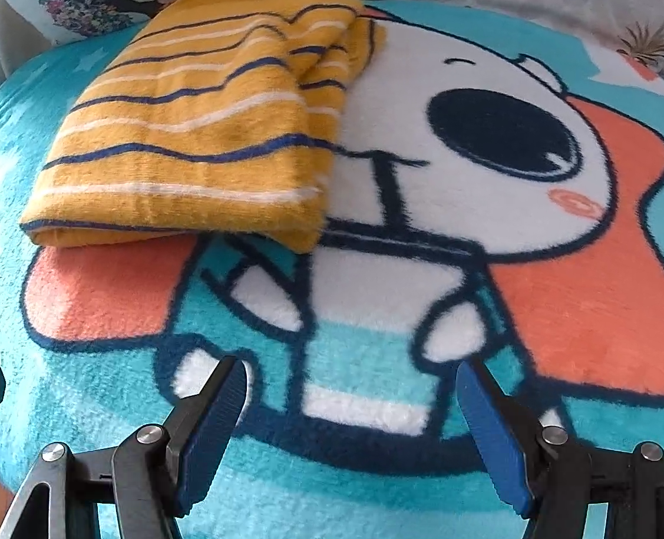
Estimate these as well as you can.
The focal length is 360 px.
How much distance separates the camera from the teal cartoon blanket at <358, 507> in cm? 12.5
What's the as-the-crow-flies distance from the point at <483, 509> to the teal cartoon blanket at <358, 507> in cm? 5.3
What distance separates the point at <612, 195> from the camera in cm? 18.3
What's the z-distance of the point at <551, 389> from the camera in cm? 13.9
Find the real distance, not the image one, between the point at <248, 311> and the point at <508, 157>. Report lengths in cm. 17.6
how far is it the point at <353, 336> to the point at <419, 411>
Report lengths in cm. 4.4
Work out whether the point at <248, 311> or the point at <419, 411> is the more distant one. point at <248, 311>
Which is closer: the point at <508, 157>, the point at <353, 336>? point at <353, 336>
